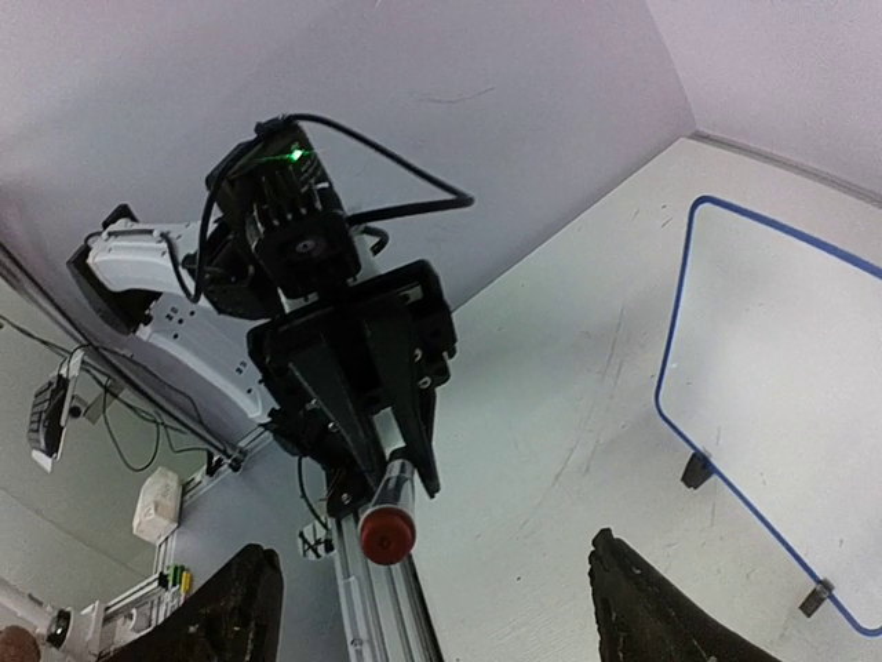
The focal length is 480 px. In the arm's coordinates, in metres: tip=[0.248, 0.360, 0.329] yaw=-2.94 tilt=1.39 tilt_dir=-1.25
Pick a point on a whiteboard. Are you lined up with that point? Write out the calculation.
Whiteboard: pixel (769, 375)
Where the gripper would land, going straight down: below the image
Error right in the image ≈ 0.148 m
Error up in the image ≈ 0.154 m
Image right, in the arm's axes = (cos(yaw), sin(yaw)) = (cos(-2.94), sin(-2.94)) = (-0.980, -0.200)
Image up, in the arm's axes = (-sin(yaw), cos(yaw)) = (0.200, -0.980)
Move = error right × image right + error up × image up = 0.148 × (-0.980, -0.200) + 0.154 × (0.200, -0.980) = (-0.114, -0.181) m
Goal = tip + move = (0.248, 0.360) + (-0.114, -0.181) = (0.134, 0.179) m
Length of the move = √((-0.114)² + (-0.181)²) = 0.214 m
Lined up (within 0.02 m)? 0.214 ≥ 0.02, so no
